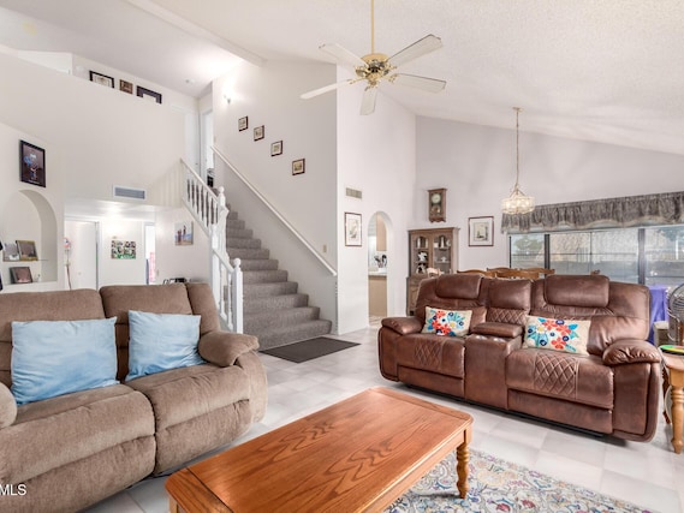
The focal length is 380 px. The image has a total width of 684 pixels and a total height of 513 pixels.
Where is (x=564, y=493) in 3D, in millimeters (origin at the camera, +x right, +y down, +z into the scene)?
(1142, 1219, 1997)

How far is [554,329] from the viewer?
298 cm

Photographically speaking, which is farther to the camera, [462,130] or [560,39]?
[462,130]

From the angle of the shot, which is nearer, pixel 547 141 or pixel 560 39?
pixel 560 39

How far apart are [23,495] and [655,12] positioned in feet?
13.4

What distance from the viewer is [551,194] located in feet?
20.5

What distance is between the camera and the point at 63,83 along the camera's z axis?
4.85 meters

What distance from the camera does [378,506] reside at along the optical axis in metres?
1.32

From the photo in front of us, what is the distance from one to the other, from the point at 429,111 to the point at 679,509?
6.25 m

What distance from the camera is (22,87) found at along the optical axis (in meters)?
4.45

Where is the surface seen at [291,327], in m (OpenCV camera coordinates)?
(-0.74, 1.03, 5.44)

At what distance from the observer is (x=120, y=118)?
550cm

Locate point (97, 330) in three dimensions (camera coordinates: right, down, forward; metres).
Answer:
(-1.46, 0.44, 2.19)

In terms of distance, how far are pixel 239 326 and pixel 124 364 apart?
2024mm

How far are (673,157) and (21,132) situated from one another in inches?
317

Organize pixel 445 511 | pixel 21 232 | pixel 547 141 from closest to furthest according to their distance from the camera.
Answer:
pixel 445 511 < pixel 21 232 < pixel 547 141

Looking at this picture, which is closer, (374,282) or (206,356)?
(206,356)

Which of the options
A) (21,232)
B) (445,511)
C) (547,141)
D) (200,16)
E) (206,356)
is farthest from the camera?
(547,141)

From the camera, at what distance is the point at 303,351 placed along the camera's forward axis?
483 centimetres

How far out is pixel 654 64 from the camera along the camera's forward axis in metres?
2.90

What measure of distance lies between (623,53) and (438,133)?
4.55 m

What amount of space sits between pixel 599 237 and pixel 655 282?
942mm

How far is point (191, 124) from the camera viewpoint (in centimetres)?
899
